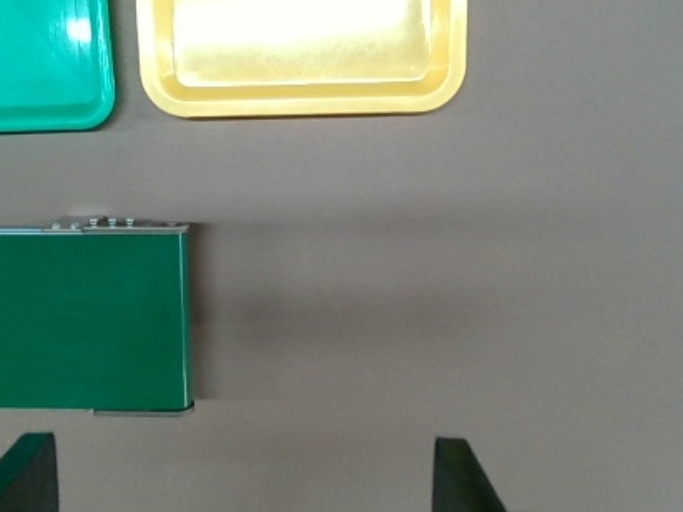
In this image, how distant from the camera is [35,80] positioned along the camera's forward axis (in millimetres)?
525

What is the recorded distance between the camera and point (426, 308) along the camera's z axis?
590 millimetres

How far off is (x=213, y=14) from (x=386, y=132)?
0.176 metres

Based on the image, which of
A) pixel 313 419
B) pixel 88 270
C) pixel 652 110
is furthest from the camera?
pixel 313 419

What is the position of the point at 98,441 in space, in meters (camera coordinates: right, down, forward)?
(-0.232, 0.177, 0.606)

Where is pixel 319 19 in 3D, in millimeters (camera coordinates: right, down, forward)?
(-18, -198, 526)

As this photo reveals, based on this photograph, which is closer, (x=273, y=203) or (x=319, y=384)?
(x=273, y=203)

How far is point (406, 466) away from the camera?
24.64 inches

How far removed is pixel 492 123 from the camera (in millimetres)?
553

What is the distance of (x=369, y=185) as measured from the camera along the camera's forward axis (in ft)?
1.840

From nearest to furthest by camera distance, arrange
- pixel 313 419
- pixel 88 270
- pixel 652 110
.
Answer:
pixel 88 270, pixel 652 110, pixel 313 419

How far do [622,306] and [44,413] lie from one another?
54.3cm

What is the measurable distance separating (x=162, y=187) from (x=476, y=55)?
291 mm

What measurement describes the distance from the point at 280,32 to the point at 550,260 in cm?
30.9

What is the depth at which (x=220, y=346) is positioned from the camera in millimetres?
589

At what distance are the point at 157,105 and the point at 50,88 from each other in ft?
0.331

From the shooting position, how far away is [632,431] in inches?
24.71

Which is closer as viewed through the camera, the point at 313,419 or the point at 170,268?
the point at 170,268

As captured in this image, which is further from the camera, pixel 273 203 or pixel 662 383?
pixel 662 383

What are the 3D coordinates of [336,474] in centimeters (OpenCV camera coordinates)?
(-0.6, 20.7, 62.5)

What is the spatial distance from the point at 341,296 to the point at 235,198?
0.129 metres

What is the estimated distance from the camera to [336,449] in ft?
2.030

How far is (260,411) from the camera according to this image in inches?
23.86
